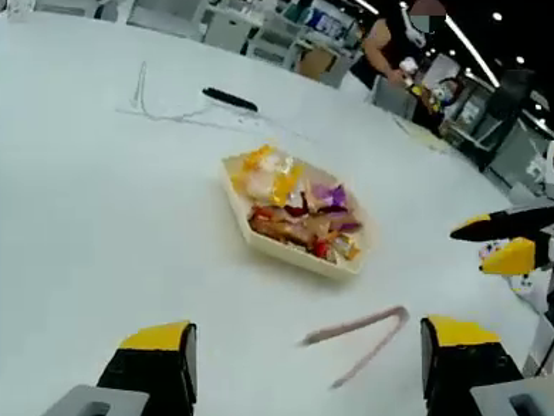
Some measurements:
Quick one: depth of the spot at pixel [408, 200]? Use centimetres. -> 60.6
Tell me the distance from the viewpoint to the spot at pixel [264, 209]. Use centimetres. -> 34.2
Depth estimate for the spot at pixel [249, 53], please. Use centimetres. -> 273.9
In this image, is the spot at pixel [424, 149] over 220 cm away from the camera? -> no
